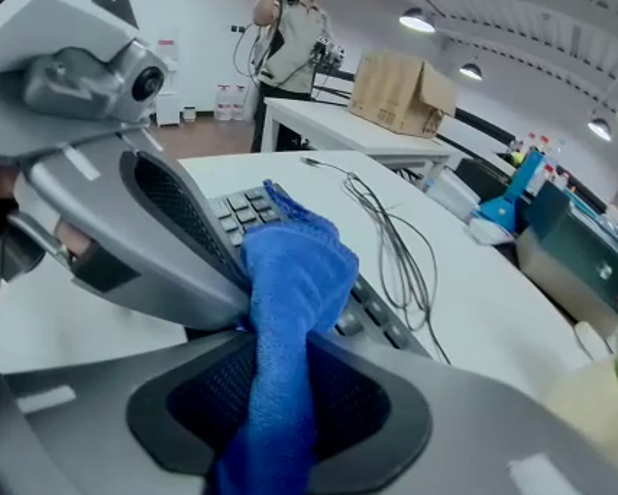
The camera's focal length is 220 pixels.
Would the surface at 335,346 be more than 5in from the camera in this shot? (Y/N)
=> N.
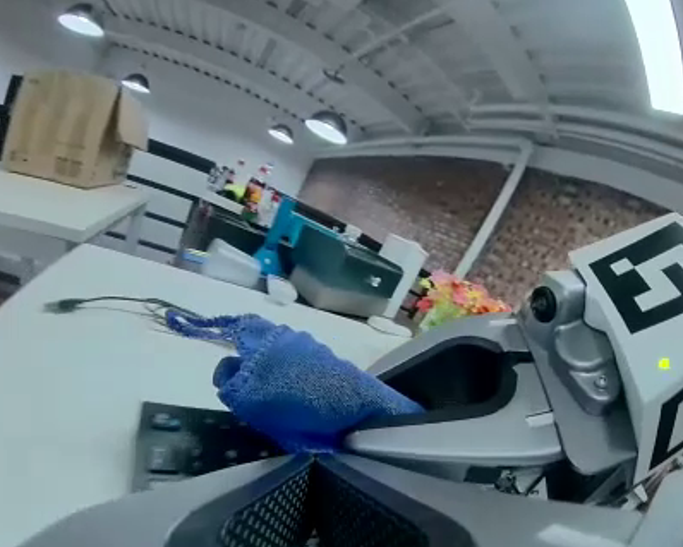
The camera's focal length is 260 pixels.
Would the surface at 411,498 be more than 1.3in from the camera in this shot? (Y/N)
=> Y.
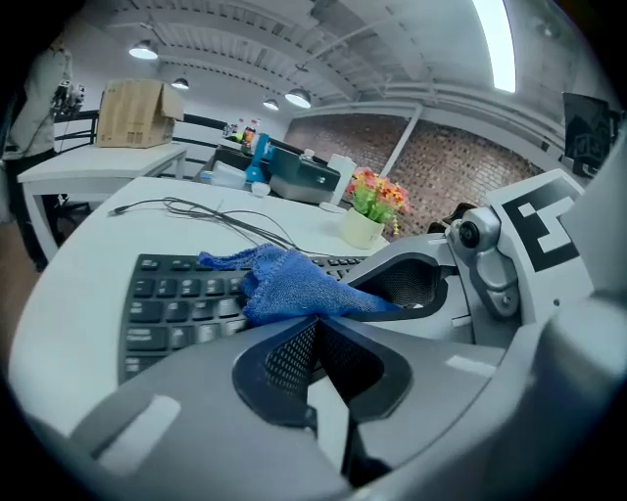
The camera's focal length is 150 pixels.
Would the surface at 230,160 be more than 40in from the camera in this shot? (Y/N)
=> N.
